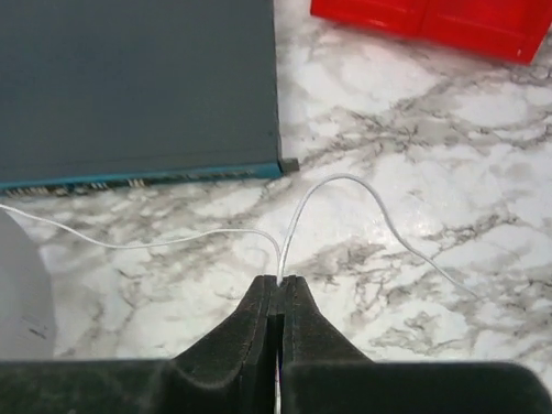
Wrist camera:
Checking: how far is the surface at (36,178) from my camera right now? A rough figure will do.
=> 47 centimetres or so.
how far away is the surface at (393,235) from the camera in this shot
A rough figure will do.
=> About 45 centimetres from the camera.
how far is the surface at (388,149) from the surface at (39,199) in real life
A rough figure will do.
=> About 40 centimetres.
How much distance separates the camera from the surface at (545,106)? A rough figure will do.
=> Somewhere near 46 centimetres.
Estimate the true distance between the surface at (519,78) and the surface at (393,235). A rough figure will do.
=> Best guess: 23 centimetres.
how about the surface at (39,199), is it farther than 66 centimetres from the camera
True or false?
=> False
